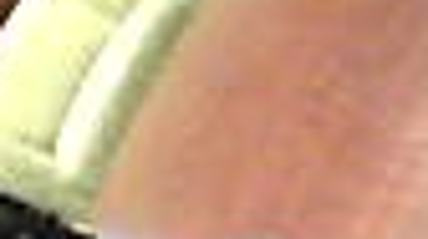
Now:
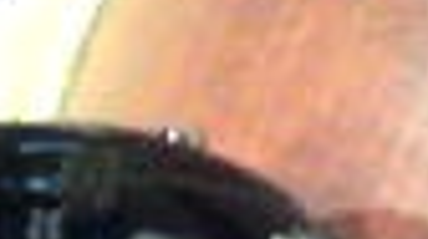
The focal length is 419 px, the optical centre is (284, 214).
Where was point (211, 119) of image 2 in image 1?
out of view
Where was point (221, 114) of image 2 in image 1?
out of view
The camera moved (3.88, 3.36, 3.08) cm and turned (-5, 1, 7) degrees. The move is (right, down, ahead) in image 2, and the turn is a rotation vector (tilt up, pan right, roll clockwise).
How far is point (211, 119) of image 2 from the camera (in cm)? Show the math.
In image 1: out of view, so can't triangulate
Estimated depth ~ 16.6 cm
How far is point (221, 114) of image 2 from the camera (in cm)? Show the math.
In image 1: out of view, so can't triangulate
Estimated depth ~ 16.1 cm
